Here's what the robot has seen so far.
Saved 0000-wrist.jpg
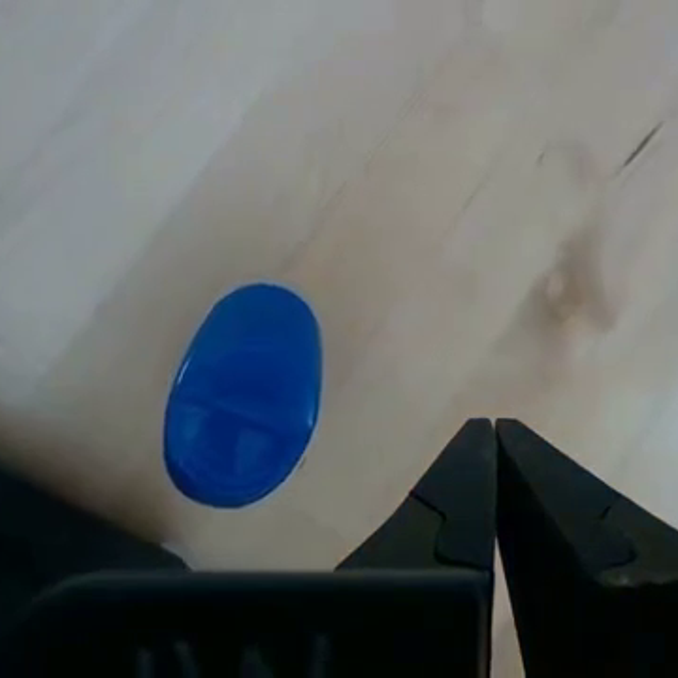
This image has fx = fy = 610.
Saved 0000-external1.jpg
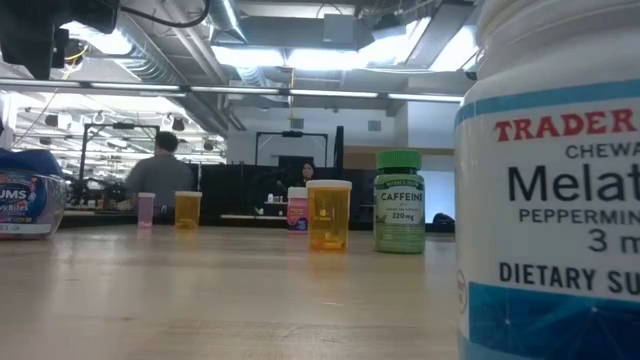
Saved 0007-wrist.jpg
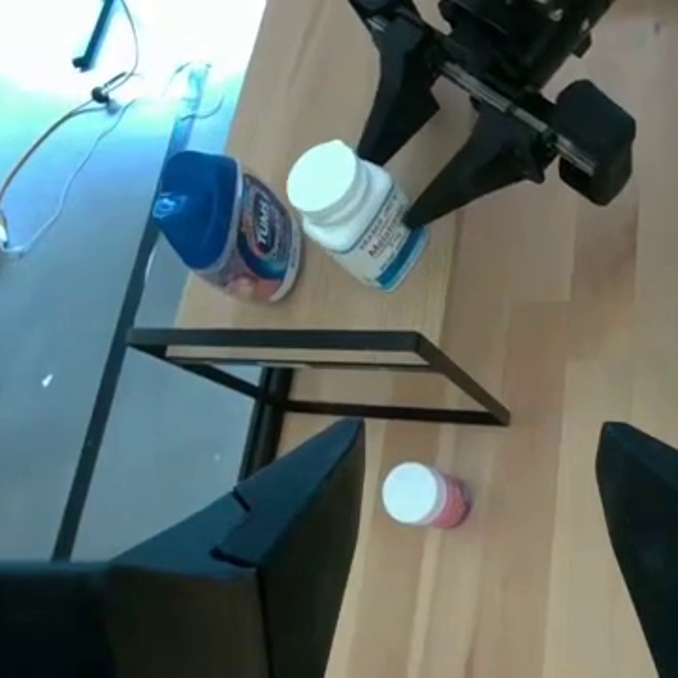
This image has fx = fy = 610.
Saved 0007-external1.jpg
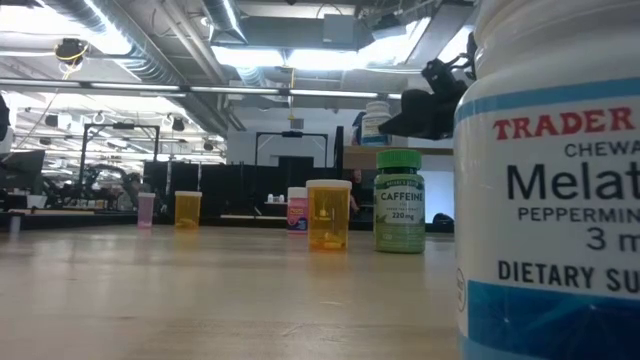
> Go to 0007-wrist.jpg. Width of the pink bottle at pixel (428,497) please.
39 millimetres
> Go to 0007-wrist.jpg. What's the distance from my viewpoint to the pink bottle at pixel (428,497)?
382 millimetres
